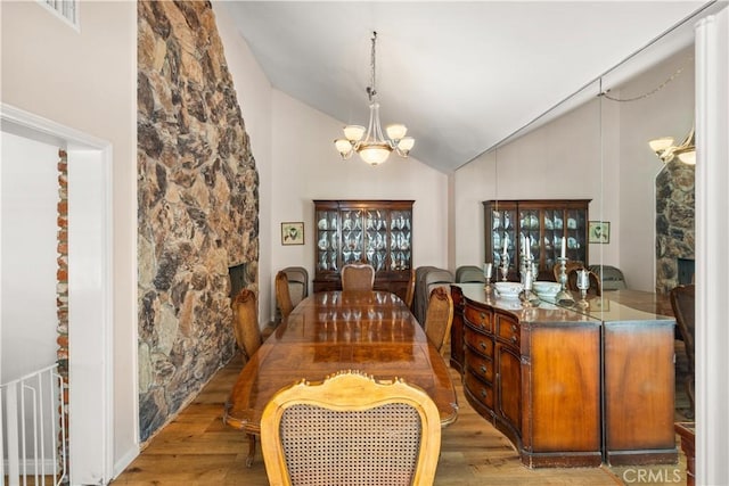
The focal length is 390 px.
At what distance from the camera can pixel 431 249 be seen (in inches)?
266

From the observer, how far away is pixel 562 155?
3.22 metres

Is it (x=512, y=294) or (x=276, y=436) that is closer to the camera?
(x=276, y=436)

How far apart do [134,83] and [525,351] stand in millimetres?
3092

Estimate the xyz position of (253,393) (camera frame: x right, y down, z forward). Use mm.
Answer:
(-468, 634, 1648)

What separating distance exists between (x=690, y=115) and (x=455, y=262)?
4.38 meters

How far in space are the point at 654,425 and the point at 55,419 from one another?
369 centimetres

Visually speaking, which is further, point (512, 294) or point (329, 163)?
point (329, 163)

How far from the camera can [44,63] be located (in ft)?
5.98

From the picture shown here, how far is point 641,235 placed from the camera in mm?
2268

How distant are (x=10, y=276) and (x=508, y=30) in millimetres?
3664

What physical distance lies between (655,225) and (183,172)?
3.43m

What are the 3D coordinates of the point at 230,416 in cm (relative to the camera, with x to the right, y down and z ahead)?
(-51, 66, 149)

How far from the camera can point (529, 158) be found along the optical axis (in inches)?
147

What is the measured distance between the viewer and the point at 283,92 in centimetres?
664

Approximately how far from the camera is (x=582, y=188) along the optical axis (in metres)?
2.91

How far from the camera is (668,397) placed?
2.15 meters

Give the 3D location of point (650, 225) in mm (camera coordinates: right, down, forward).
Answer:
(1583, -94, 2160)

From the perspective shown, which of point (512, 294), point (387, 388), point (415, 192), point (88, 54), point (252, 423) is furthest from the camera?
point (415, 192)

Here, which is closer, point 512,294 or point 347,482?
point 347,482

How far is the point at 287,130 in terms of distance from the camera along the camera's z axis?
22.0 ft

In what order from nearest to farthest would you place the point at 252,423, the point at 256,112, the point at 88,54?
the point at 252,423 → the point at 88,54 → the point at 256,112

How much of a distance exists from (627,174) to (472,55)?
1346 millimetres
